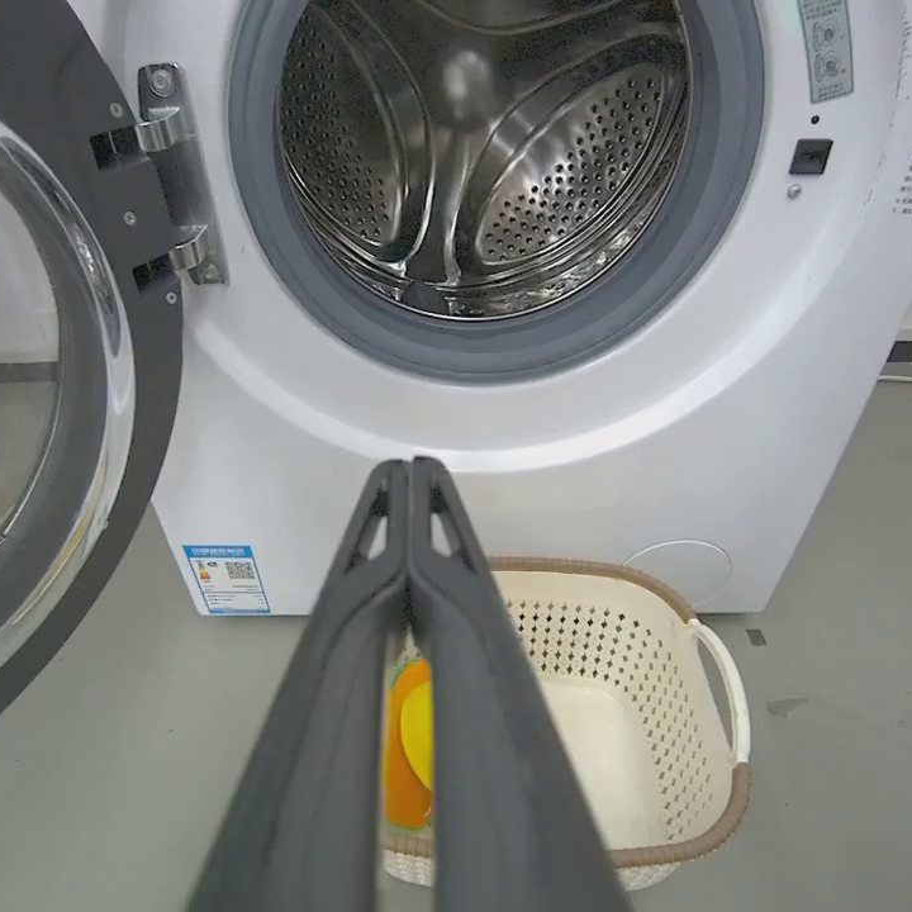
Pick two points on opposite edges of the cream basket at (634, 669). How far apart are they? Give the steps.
Real span ≈ 23.3 cm
Endpoints: (590, 563), (710, 852)
Span in pixels = √((710 - 590)² + (852 - 563)²) = 313 px
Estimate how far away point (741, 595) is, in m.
0.63
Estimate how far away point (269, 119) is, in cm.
38.3
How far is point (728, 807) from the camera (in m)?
0.38
